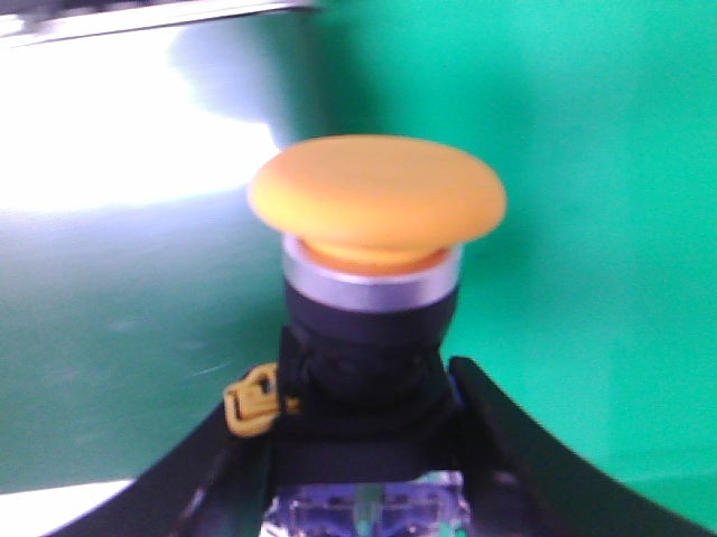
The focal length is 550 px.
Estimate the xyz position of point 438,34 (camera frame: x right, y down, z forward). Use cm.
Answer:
(3.4, -8.9, 22.4)

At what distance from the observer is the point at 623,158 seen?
244mm

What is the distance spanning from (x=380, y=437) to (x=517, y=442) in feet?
0.069

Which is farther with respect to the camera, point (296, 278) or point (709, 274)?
point (709, 274)

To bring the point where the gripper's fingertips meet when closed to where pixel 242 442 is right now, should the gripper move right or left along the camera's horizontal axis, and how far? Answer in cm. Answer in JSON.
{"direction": "left", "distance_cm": 2.0}

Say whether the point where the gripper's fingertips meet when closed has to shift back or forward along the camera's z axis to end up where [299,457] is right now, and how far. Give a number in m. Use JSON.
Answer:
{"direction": "back", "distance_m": 0.030}

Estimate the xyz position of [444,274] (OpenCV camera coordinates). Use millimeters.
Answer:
(14, 3, 86)

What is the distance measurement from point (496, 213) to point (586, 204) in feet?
0.371

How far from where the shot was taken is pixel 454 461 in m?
0.077

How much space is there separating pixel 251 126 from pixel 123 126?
0.040 metres

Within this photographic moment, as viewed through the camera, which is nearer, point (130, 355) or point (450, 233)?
point (450, 233)

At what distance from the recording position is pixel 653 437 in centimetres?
27.8

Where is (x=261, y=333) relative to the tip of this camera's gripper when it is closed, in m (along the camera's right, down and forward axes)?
(-0.036, -0.004, 0.077)

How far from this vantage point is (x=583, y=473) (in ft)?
0.236

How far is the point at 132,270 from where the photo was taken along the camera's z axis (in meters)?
0.187

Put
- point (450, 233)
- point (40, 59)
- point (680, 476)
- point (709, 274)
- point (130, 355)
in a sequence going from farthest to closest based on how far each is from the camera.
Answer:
point (680, 476) > point (709, 274) > point (130, 355) > point (40, 59) > point (450, 233)

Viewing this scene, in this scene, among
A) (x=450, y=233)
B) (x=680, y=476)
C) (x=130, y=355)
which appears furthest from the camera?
(x=680, y=476)

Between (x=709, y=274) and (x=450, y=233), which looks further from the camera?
(x=709, y=274)

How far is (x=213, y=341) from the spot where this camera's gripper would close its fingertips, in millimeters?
93

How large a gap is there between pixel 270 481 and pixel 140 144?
0.136m

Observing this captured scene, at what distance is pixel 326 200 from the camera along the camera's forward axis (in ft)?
0.275

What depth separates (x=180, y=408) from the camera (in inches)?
7.78

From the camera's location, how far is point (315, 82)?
177 millimetres

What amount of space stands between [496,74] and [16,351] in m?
0.209

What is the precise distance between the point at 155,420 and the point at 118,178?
0.282 feet

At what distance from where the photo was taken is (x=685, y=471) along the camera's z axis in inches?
11.15

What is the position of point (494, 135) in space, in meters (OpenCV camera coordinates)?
(0.059, -0.051, 0.235)
